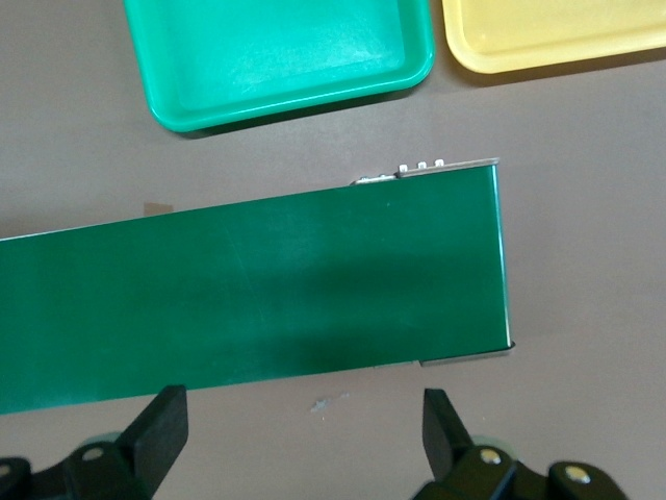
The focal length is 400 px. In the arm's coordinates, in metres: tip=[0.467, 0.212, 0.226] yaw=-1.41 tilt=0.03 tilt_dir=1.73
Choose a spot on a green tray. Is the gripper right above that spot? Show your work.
Green tray: pixel (223, 61)
Spot straight below the gripper: (327, 302)
Gap right in the picture ≈ -0.096 m
Gap up in the picture ≈ 0.210 m
Picture right, in the arm's axes = (cos(yaw), sin(yaw)) = (cos(-1.41), sin(-1.41)) = (0.160, -0.987)
Picture up, in the arm's axes = (-sin(yaw), cos(yaw)) = (0.987, 0.160)
Move = gap right × picture right + gap up × picture up = -0.096 × (0.160, -0.987) + 0.210 × (0.987, 0.160) = (0.192, 0.128) m
Goal = tip + move = (0.467, 0.212) + (0.192, 0.128) = (0.659, 0.340) m
Distance to move = √(0.192² + 0.128²) = 0.231 m
Lined up (within 0.02 m)? 0.231 ≥ 0.02, so no
